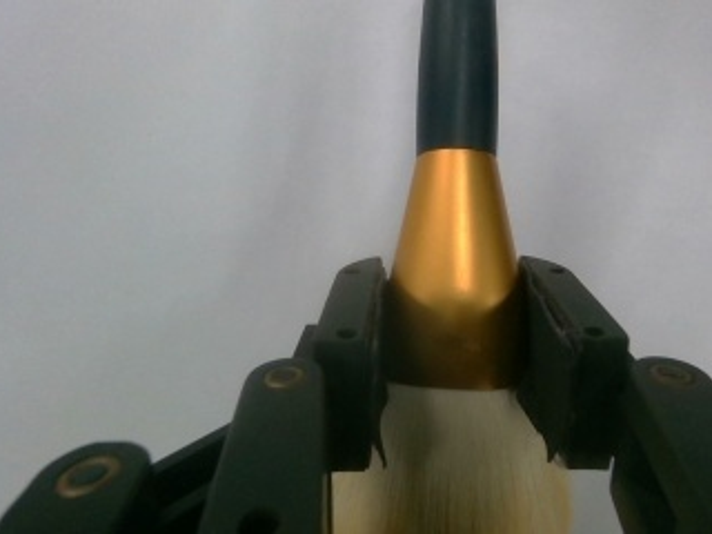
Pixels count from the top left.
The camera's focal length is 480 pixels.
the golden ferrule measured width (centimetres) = 2
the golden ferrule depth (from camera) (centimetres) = 8
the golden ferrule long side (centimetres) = 4
